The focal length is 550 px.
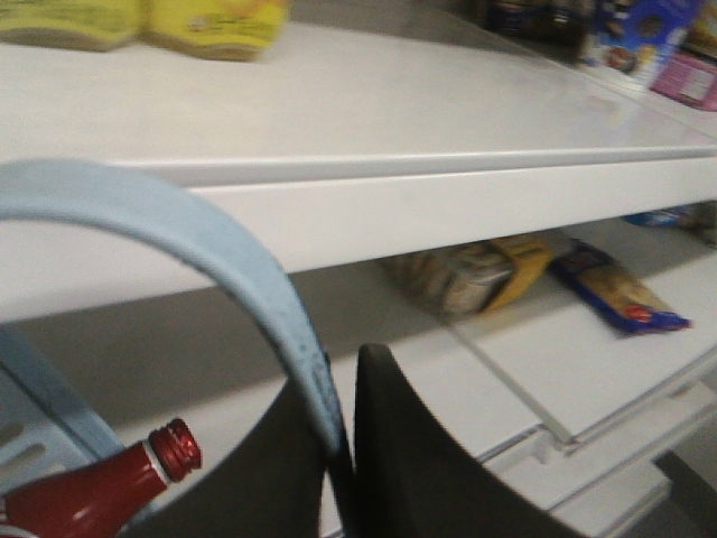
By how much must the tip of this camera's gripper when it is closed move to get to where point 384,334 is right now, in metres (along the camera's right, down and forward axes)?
(0.043, 0.064, 0.464)

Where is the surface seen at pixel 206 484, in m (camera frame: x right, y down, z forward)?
(-0.017, 0.029, 0.067)

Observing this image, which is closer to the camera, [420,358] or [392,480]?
[392,480]

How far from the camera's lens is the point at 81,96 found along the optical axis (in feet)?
0.535

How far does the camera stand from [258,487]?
0.066m

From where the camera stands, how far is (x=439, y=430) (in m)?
0.083

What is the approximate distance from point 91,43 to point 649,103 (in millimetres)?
431

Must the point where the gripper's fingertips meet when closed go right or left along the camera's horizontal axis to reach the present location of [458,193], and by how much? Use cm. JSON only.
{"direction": "right", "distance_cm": 4.5}

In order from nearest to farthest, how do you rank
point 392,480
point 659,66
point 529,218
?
point 392,480, point 529,218, point 659,66

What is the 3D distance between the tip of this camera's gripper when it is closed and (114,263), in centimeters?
7.9

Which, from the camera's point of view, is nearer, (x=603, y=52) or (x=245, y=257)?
(x=245, y=257)

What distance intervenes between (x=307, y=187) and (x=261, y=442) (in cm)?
10.6

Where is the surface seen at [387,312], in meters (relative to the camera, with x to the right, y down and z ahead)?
(0.048, 0.074, 0.616)

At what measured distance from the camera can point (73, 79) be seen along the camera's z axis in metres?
0.171

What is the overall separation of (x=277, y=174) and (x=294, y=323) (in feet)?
0.261

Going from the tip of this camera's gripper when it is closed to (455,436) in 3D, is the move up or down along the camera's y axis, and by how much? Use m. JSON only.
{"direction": "down", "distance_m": 0.145}

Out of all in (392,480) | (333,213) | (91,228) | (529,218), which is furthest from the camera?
(529,218)

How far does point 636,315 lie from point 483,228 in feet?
1.965

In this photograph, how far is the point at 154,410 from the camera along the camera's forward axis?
1.402 feet

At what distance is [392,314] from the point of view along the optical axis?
616 millimetres

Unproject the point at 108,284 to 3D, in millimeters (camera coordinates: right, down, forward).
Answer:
(-67, 11, 157)

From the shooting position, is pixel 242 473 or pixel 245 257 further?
pixel 245 257

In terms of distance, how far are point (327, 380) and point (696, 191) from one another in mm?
352

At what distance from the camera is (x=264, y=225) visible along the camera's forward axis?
0.556 feet

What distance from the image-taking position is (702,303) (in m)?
0.871

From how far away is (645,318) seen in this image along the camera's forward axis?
0.725 metres

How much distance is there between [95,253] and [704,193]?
14.84 inches
